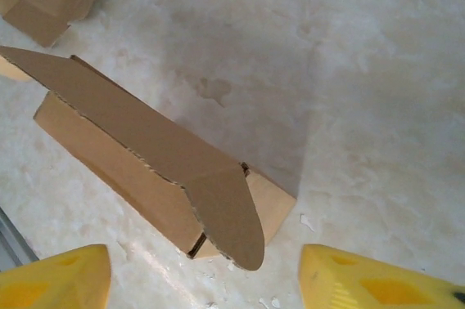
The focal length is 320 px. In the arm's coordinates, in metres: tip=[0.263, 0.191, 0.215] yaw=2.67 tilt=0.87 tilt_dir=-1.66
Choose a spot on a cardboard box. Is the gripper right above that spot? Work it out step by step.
Cardboard box: pixel (195, 193)
Going straight down, the gripper lands at: (235, 258)
Error right in the image ≈ -0.008 m
Error up in the image ≈ 0.022 m
Image right, in the arm's axes = (cos(yaw), sin(yaw)) = (cos(2.67), sin(2.67)) = (-0.891, 0.454)
Image up, in the arm's axes = (-sin(yaw), cos(yaw)) = (-0.454, -0.891)
Move = error right × image right + error up × image up = -0.008 × (-0.891, 0.454) + 0.022 × (-0.454, -0.891) = (-0.003, -0.023) m
New position = tip + move = (0.263, 0.191) + (-0.003, -0.023) = (0.260, 0.168) m
Distance to move = √((-0.003)² + (-0.023)²) = 0.023 m
Lined up (within 0.02 m)? 0.023 ≥ 0.02, so no
